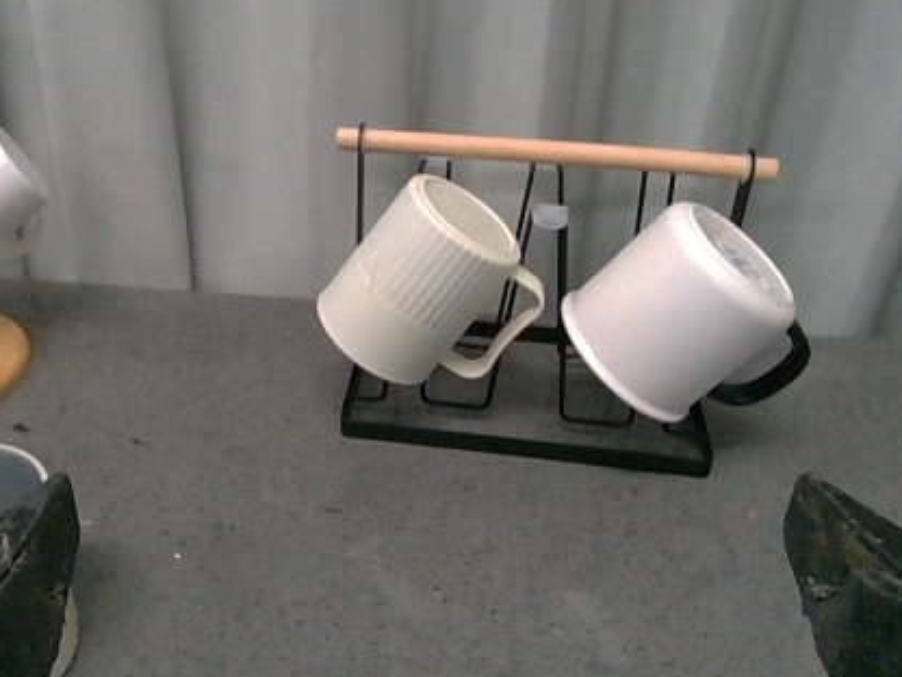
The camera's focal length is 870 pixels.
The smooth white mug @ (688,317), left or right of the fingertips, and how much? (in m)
From here, 0.165 m right.
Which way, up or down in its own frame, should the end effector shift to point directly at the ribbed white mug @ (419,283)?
Shift down.
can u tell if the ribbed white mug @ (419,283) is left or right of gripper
The ribbed white mug @ (419,283)? right.
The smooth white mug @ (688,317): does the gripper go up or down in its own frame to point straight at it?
You'd move down.
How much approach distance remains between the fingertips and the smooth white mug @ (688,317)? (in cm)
Looks like 29.8 cm.
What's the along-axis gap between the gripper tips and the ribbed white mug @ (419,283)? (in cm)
Around 33.2 cm forward.
